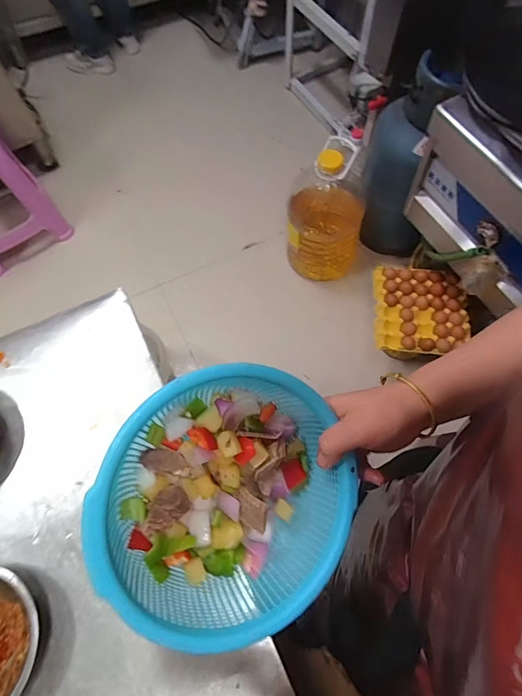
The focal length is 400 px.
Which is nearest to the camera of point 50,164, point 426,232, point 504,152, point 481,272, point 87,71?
point 504,152

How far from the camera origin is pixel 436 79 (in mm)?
1034

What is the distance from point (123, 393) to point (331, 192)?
3.568 feet

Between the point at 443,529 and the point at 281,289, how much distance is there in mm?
1287

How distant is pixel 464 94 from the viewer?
34.46 inches

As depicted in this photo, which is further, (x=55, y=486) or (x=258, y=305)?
(x=258, y=305)

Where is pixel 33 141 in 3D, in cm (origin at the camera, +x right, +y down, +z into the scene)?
(-95.4, -87.5, 169.9)

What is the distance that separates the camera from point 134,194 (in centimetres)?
181.4

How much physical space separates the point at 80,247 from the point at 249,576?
1.68 m

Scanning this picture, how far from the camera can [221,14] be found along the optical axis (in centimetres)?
227.3

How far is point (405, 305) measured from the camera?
1.25 meters

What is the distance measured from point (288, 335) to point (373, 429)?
124.4 centimetres

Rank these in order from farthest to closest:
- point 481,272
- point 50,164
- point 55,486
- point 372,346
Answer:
point 50,164 > point 372,346 > point 481,272 > point 55,486

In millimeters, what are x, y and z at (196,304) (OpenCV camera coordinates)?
(-240, -169, 1521)

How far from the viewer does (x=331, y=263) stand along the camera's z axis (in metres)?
1.50

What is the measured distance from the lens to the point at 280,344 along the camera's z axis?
154.5cm

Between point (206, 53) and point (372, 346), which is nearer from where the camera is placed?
point (372, 346)

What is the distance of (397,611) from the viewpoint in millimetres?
395

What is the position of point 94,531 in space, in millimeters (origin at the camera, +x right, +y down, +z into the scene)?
(-103, 113, 256)

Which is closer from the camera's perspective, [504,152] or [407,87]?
[504,152]

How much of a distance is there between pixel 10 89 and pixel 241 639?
2031 millimetres

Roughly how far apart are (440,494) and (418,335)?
959 millimetres

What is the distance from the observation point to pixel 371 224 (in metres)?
1.44
